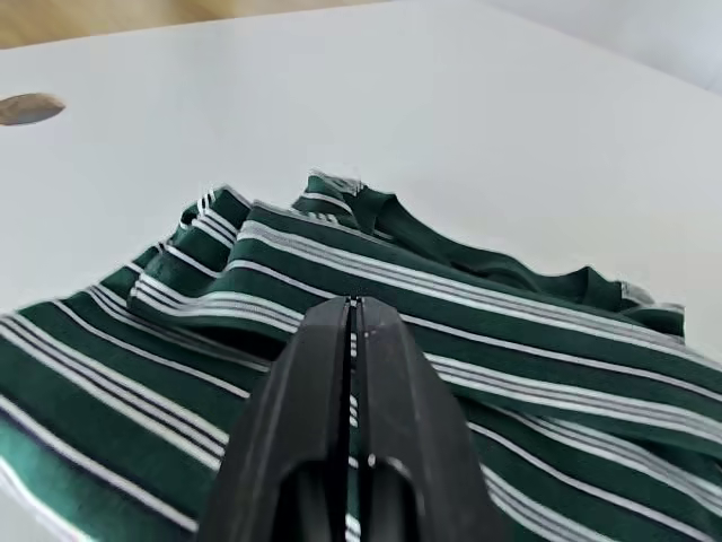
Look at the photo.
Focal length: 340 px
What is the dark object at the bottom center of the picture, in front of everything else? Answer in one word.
Gripper
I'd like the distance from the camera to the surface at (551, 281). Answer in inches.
8.0
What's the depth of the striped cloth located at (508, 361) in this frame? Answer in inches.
5.8
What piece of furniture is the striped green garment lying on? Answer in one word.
Table
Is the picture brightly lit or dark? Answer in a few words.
Brightly lit
